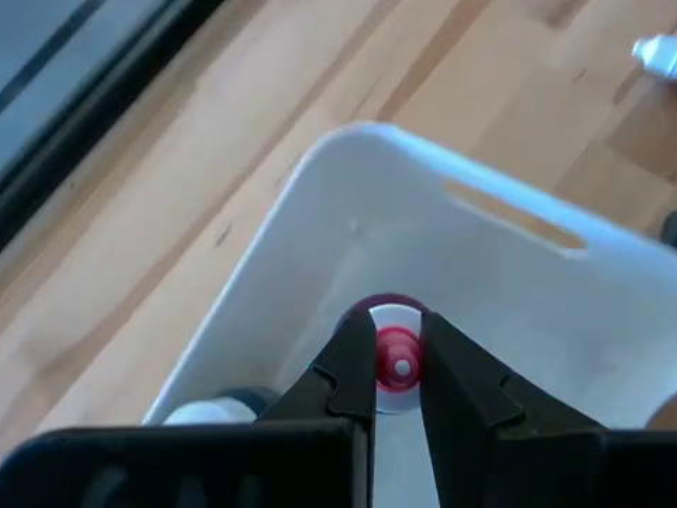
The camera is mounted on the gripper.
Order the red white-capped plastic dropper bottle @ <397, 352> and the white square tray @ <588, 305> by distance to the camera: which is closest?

Looks like the red white-capped plastic dropper bottle.

